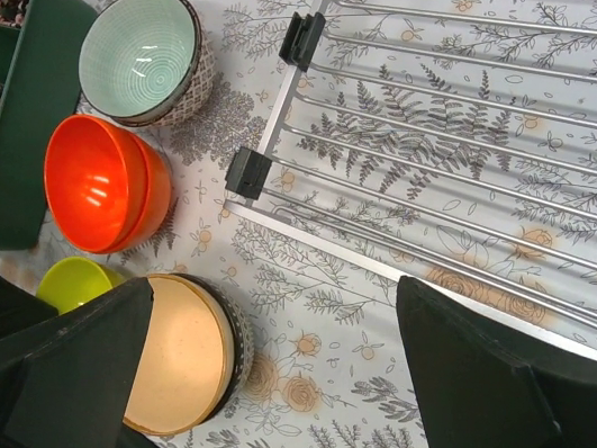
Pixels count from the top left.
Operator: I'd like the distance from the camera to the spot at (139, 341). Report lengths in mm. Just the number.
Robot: 135
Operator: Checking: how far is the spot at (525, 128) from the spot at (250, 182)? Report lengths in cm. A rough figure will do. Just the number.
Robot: 18
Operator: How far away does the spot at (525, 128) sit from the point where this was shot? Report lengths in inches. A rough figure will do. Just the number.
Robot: 12
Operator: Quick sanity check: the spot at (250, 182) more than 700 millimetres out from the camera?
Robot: no
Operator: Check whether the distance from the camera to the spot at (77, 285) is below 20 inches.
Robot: yes
